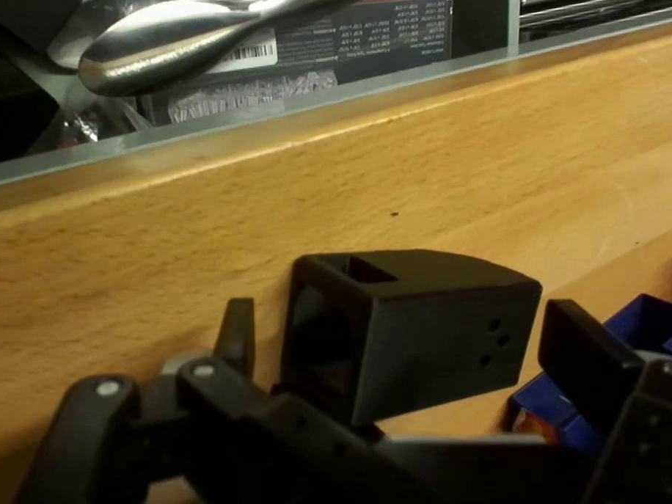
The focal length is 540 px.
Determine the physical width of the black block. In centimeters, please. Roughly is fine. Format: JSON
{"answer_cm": 6}

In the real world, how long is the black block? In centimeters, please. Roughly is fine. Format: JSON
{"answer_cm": 9}

